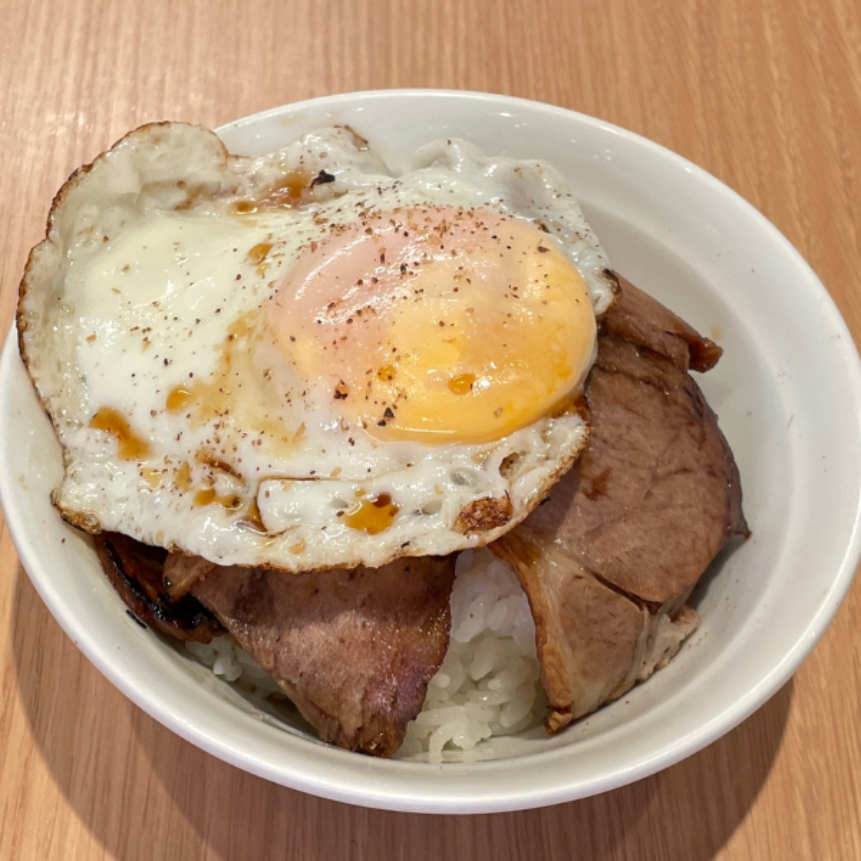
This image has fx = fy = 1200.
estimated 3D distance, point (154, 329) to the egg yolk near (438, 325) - 0.05 metres
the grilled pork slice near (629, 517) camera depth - 0.19 metres
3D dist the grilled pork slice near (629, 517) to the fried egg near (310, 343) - 0.06 metres
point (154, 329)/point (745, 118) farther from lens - point (745, 118)
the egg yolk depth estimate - 0.18 metres
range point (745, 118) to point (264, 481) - 0.15 metres
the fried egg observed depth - 0.18 metres
